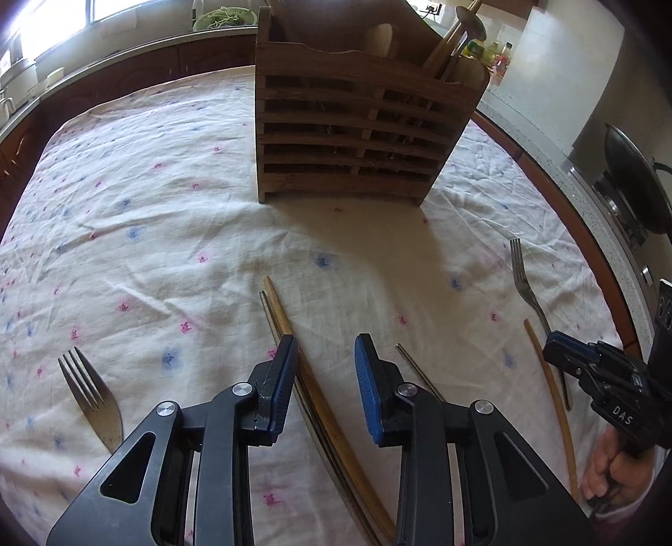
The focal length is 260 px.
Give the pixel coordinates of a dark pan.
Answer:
(633, 177)

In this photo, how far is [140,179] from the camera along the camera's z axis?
17.7 centimetres

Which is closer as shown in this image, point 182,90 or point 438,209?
point 438,209

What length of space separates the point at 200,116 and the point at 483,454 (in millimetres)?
364

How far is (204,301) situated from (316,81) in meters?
0.138

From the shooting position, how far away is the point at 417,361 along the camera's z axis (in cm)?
13.9

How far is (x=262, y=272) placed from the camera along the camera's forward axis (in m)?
0.152

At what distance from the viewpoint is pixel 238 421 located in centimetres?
6.3

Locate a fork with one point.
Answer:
(90, 395)

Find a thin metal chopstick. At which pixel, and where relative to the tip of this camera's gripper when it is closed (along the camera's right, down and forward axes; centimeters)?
(420, 372), offset (5.6, 2.1, 0.5)

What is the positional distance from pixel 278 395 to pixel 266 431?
1.4 centimetres

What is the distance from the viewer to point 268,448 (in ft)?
0.337

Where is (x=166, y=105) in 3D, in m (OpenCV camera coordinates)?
(-0.223, -0.242, 0.259)

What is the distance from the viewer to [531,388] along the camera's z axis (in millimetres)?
137

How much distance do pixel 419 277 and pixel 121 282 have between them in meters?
0.199

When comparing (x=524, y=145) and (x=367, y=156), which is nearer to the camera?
(x=367, y=156)

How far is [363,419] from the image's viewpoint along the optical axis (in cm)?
11.7

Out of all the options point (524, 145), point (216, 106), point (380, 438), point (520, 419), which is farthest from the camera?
point (524, 145)

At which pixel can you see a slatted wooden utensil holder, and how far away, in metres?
(357,125), 0.141 metres

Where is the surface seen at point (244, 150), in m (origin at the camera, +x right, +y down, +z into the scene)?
(-0.073, -0.116, 0.213)

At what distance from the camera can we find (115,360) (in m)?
0.105
